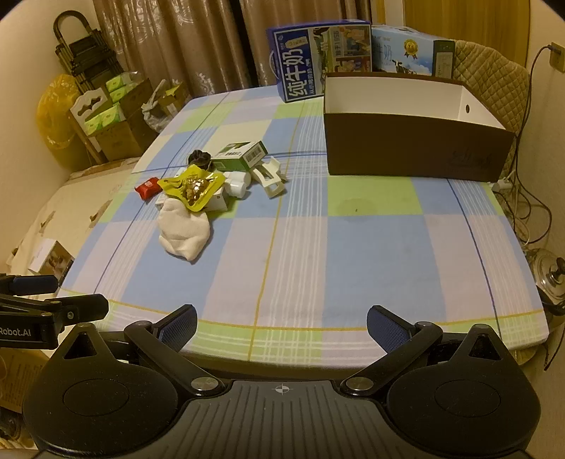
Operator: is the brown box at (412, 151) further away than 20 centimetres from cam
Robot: Yes.
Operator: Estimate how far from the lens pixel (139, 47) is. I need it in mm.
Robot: 1192
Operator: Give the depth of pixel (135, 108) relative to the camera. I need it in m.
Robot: 1.122
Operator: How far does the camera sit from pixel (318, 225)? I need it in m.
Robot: 0.373
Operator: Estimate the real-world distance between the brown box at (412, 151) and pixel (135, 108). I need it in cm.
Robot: 137.4
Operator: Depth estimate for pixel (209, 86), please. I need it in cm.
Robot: 138.7
